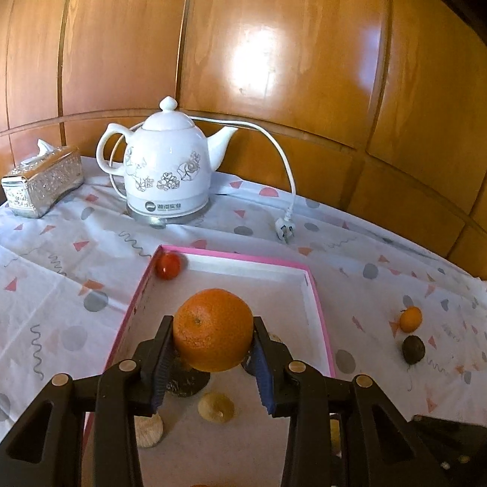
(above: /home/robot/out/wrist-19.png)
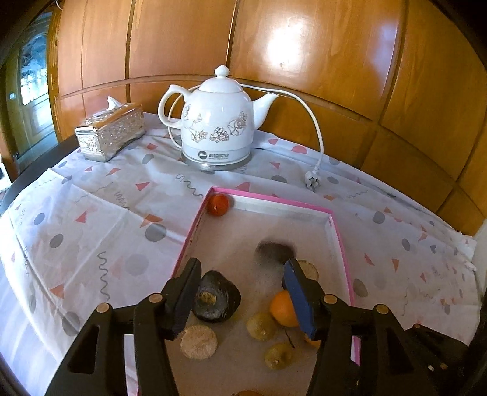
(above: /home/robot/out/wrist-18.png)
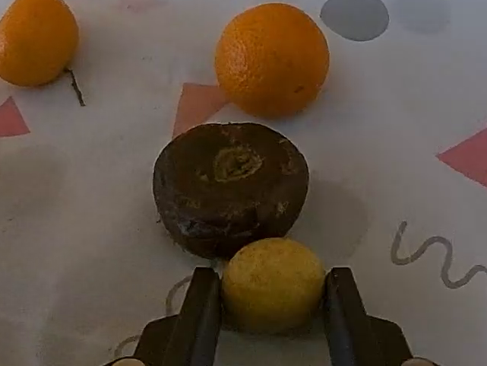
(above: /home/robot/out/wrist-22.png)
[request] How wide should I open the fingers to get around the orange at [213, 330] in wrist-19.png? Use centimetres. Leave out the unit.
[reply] 3.7
